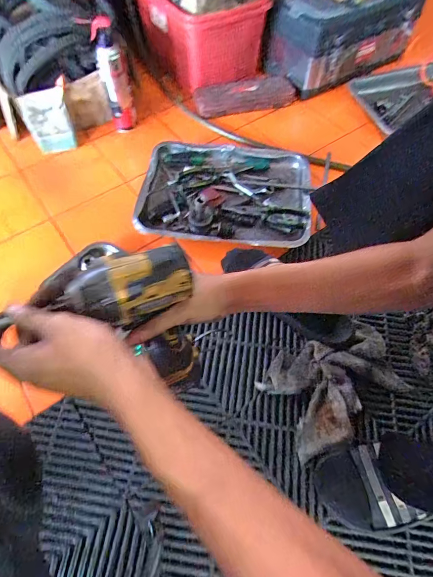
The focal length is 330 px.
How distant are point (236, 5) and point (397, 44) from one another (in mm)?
535

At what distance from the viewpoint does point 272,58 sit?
0.964 metres

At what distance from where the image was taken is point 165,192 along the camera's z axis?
77.2 centimetres

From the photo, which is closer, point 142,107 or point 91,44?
point 91,44

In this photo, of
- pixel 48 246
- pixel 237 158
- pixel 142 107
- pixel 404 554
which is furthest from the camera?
pixel 142 107

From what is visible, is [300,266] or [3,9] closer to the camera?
[300,266]

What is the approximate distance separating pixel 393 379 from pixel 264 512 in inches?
19.69

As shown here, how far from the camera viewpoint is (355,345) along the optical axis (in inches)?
24.50

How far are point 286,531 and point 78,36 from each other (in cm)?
99.6

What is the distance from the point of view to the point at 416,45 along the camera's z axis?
1068mm

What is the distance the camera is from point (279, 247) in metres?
0.712

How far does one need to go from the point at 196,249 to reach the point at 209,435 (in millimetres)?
539

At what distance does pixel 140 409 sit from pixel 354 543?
1.536ft

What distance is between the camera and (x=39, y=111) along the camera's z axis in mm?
863

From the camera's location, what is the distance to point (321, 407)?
56.5 cm

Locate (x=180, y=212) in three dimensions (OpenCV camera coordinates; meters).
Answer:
(-0.085, -0.180, 0.786)

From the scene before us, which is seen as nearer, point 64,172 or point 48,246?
point 48,246

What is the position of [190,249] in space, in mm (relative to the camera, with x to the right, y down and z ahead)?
(-59, -87, 738)

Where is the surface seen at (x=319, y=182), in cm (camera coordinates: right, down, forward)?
(24.8, -25.7, 80.4)

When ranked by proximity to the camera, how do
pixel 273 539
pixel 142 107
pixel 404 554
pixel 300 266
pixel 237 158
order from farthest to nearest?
pixel 142 107 > pixel 237 158 > pixel 404 554 > pixel 300 266 > pixel 273 539

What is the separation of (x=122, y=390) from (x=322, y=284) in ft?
0.867

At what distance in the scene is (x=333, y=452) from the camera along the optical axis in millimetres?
537

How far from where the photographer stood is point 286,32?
2.927 ft
